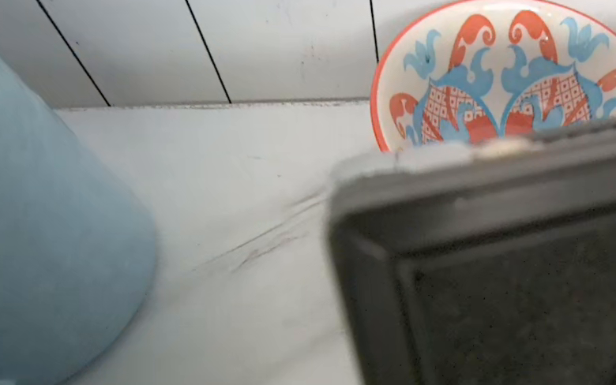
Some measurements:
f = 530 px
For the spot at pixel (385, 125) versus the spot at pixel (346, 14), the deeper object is the spot at pixel (346, 14).
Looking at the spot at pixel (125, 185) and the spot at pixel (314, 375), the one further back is the spot at pixel (125, 185).
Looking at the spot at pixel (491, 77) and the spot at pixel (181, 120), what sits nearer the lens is the spot at pixel (491, 77).
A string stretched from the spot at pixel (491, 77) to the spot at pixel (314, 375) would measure 142 mm.
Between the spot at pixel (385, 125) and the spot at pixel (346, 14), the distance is 85 mm.
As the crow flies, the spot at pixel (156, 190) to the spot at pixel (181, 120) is 36 mm.
